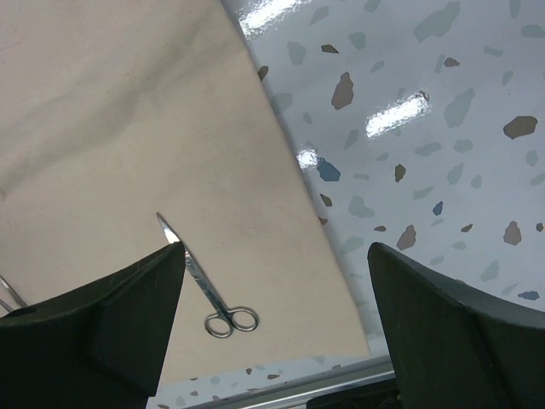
depth to the point at column 507, row 377 (millimetres): 61
farther item, the point at column 50, row 242 vs the point at column 176, row 176: point at column 50, row 242
greater camera distance (the point at column 52, row 130, the point at column 207, row 30): point at column 52, row 130
the point at column 310, row 342-the point at column 517, row 187 closer to camera: point at column 517, row 187
range the point at column 50, row 242 to the point at column 207, row 30 (millimetres): 222
the point at column 176, row 176 → the point at column 310, row 342 length (millimetres): 190
spatial distance the point at column 507, row 377 to the point at column 52, row 130 (millimetres): 284
